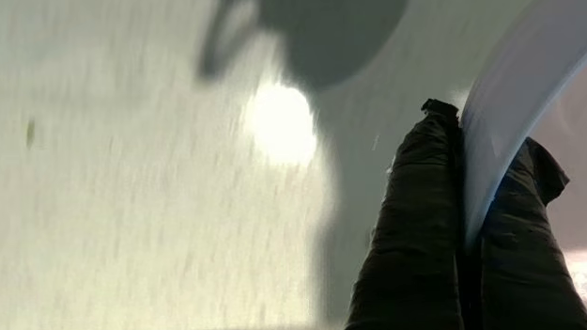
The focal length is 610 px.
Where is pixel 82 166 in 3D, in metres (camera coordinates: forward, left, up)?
(0.352, 0.112, -0.001)

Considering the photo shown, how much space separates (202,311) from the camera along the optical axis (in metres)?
0.38

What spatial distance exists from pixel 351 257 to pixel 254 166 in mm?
78

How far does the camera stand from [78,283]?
372mm

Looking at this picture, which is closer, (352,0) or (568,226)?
(568,226)

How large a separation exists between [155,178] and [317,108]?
0.10 m

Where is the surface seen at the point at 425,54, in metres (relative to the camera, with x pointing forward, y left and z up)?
(0.325, -0.072, 0.060)

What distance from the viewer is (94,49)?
1.103ft

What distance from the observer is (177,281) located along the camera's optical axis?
0.37 m

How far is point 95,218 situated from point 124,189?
0.02 m

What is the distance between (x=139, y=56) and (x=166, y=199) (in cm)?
7.9

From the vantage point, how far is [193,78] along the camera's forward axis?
0.34m

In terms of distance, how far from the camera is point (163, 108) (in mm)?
342

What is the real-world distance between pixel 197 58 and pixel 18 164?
4.41 inches

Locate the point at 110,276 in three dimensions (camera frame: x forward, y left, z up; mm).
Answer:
(371, 103, -65)

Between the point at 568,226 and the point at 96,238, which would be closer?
the point at 568,226

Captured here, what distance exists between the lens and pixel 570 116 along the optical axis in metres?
0.15

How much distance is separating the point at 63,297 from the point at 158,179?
0.303 ft

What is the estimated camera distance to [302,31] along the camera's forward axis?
327 millimetres

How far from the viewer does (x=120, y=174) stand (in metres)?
0.35

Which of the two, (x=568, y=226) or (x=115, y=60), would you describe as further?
(x=115, y=60)
